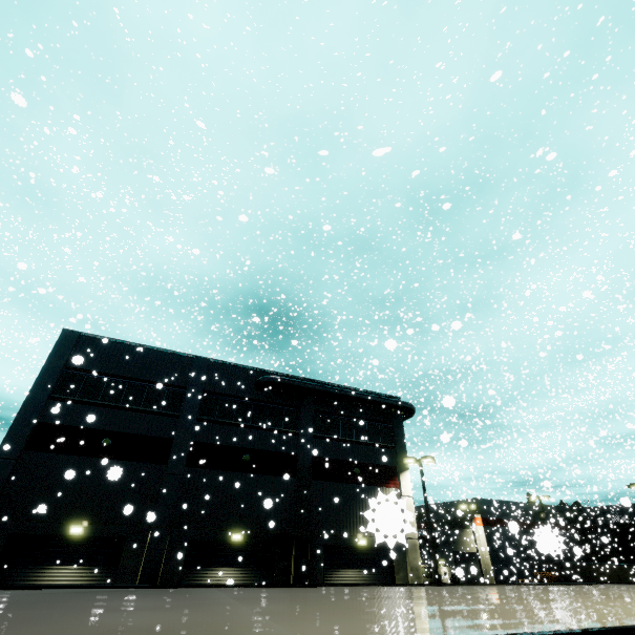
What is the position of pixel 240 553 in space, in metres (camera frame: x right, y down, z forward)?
(-4.35, 13.43, 19.08)

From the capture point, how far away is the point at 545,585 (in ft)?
15.4

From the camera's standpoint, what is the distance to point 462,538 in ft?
164

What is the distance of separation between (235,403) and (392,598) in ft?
70.4

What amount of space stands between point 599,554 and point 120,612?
6330 cm

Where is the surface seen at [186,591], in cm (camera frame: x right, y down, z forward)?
(-114, 240, 294)

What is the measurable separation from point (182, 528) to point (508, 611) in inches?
794

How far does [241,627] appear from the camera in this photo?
1677 millimetres

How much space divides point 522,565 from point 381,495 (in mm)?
63338

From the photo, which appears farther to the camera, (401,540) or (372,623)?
(372,623)

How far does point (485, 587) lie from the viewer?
13.7 feet

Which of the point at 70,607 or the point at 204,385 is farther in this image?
the point at 204,385

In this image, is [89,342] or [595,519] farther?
[595,519]

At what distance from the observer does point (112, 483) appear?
1805 centimetres

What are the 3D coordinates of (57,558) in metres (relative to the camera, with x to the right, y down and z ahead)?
(-12.40, 11.57, 16.03)

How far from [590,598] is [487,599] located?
48.1 inches

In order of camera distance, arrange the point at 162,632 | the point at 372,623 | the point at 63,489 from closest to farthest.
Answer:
the point at 162,632 < the point at 372,623 < the point at 63,489

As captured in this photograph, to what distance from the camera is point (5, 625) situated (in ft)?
5.15

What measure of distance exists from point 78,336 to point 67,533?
35.1ft

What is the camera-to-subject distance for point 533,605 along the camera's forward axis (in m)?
2.76

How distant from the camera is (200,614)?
1956 mm

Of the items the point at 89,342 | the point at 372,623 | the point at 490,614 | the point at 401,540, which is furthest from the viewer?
the point at 89,342

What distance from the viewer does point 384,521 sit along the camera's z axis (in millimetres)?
1206
